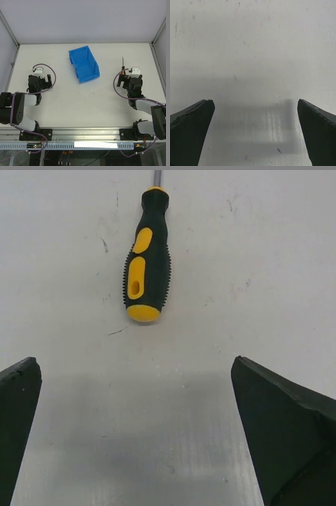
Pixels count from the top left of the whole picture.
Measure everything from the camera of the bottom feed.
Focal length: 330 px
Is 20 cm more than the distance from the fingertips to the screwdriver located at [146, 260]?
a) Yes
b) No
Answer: a)
